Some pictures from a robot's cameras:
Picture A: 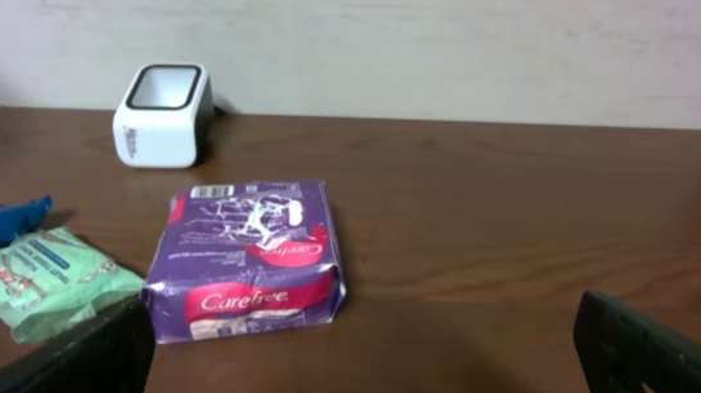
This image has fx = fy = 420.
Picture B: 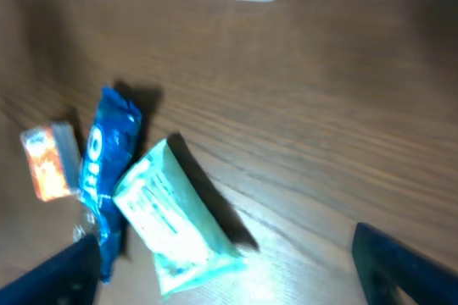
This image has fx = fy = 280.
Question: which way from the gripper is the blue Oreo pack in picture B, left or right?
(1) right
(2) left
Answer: 2

